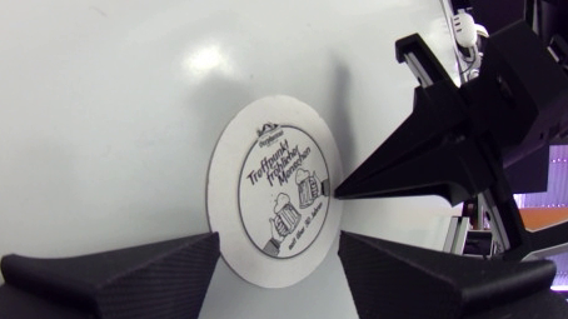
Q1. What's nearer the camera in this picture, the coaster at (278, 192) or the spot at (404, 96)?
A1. The coaster at (278, 192)

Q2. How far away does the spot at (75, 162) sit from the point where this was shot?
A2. 3.0 inches

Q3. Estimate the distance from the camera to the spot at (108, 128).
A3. 3.3 inches

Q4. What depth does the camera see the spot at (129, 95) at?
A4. 3.6 inches

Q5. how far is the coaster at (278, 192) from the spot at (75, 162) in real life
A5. 3.8 inches

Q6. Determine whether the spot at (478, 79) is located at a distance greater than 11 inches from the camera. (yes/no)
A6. No

